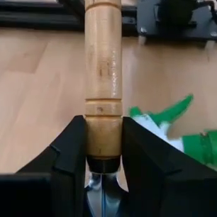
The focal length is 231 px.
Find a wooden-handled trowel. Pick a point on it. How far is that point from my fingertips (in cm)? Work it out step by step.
Where the fingertips would meet: at (105, 128), depth ≈ 10.9 cm
Wooden-handled trowel: at (102, 47), depth ≈ 10.8 cm
Forward = object depth - fingertip depth = 10.8 - 10.9 = -0.1 cm
Right of the fingertips ≈ -0.1 cm
Down from the fingertips ≈ -3.8 cm
Distance = sqrt(forward^2 + right^2 + down^2) = sqrt((-0.1)^2 + (-0.1)^2 + (-3.8)^2) = 3.8 cm
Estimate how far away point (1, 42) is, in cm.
39.1
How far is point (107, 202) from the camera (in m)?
0.10
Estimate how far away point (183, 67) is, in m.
0.34
